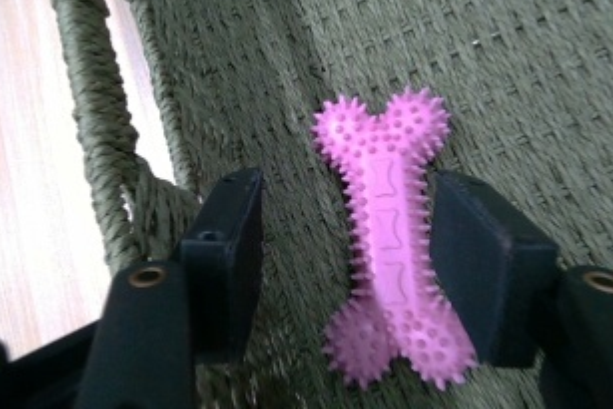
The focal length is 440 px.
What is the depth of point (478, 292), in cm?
7.8
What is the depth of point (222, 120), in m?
0.22
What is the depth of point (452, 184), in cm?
9.3
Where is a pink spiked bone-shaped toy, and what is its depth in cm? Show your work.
Position in the image: (394, 320)
Edges: (373, 116), (399, 354)
Apparent size = √((399 - 373)² + (354 - 116)²) = 239 px
Physical size ≈ 9.2 cm
Depth = focal length · physical size / apparent size = 440 · 9.2 / 239 = 16.9 cm
